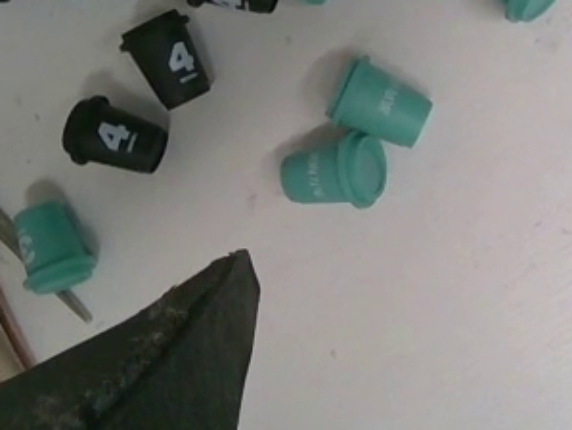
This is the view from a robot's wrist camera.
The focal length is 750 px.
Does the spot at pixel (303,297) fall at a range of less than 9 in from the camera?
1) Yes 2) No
2) No
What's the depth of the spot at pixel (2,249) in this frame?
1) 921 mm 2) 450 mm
2) 450 mm
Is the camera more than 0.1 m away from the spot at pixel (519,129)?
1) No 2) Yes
2) Yes
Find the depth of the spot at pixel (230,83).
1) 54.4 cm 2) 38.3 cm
2) 38.3 cm
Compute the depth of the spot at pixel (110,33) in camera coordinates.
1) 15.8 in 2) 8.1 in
1) 15.8 in
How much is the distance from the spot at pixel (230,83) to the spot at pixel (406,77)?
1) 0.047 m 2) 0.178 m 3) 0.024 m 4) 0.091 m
4) 0.091 m
